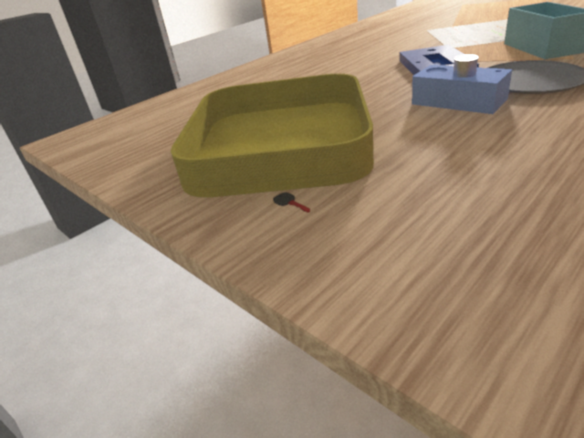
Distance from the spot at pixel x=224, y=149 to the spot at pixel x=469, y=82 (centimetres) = 38.3 cm
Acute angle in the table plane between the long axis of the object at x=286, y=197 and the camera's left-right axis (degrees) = 48°
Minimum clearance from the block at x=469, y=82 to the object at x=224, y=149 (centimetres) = 8.7 cm
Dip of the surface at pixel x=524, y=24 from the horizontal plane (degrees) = 90°
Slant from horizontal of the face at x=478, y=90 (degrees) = 90°
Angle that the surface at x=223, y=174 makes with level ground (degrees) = 90°
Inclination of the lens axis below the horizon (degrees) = 34°
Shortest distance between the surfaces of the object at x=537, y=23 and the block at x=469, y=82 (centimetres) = 22.5 cm
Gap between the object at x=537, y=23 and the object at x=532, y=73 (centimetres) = 4.7 cm
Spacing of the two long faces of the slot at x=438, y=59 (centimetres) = 3.5 cm
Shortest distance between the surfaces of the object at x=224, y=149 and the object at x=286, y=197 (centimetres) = 1.0 cm
